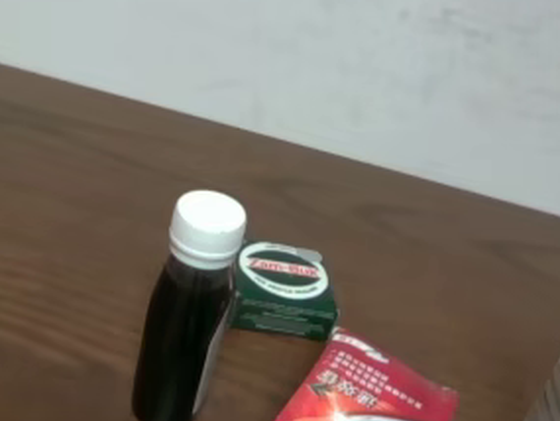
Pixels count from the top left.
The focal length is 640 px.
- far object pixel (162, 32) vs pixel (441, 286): pixel (162, 32)
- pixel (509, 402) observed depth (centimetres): 38.0
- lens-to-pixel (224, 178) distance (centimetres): 53.2
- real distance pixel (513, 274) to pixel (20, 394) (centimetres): 38.3
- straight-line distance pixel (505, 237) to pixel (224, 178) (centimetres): 25.1
